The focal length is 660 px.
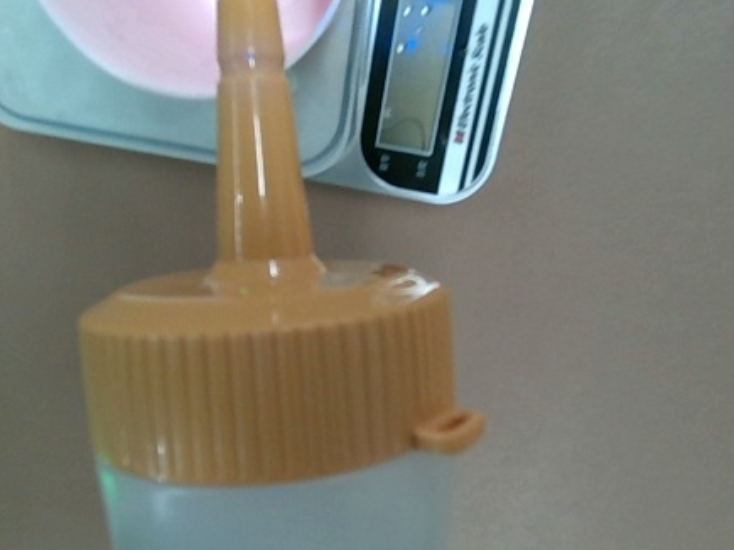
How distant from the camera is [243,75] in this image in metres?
0.216

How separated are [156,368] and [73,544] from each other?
0.359 m

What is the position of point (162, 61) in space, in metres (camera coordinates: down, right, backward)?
(-0.057, -0.055, -0.179)

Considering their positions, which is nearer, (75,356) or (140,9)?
(140,9)

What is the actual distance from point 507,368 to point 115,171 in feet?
0.646

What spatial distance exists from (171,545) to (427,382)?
0.237m

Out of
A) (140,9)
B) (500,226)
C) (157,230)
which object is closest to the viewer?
(140,9)

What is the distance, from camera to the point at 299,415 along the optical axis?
0.090 m

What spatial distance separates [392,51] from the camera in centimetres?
24.0

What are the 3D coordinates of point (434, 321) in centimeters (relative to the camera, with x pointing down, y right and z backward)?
(2.1, 3.0, -29.3)

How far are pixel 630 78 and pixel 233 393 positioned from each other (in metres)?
0.224

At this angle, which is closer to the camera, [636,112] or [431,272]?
[636,112]

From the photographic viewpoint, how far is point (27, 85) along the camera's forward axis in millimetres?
247

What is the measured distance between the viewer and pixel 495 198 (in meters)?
0.274

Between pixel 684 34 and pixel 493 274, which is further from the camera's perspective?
pixel 493 274

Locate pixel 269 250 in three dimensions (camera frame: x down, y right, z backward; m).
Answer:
(-0.009, -0.039, -0.259)

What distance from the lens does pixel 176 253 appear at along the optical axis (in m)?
0.302

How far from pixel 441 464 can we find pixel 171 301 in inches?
11.67

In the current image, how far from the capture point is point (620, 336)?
0.938 feet

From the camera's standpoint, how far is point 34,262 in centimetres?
31.3

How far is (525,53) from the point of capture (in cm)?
25.5

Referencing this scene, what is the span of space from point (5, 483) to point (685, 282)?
1.218ft

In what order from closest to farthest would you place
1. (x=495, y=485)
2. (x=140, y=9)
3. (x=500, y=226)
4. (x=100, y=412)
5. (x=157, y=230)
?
(x=100, y=412)
(x=140, y=9)
(x=500, y=226)
(x=157, y=230)
(x=495, y=485)
